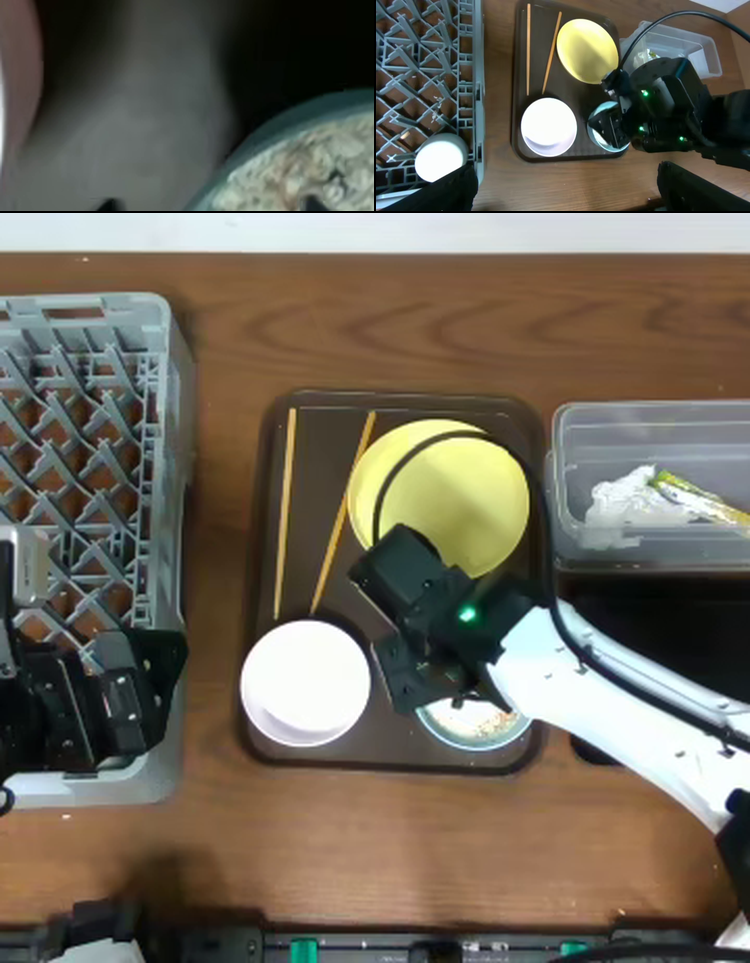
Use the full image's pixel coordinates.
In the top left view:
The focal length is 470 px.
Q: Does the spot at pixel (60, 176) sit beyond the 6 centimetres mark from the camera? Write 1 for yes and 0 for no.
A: 1
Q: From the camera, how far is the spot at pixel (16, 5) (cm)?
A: 12.8 centimetres
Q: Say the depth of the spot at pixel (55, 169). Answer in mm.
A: 159 millimetres
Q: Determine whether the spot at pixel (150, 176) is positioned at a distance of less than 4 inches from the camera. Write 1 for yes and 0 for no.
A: 0
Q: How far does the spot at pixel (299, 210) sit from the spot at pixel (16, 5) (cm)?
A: 9.9 centimetres
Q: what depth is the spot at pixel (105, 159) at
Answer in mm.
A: 155 millimetres
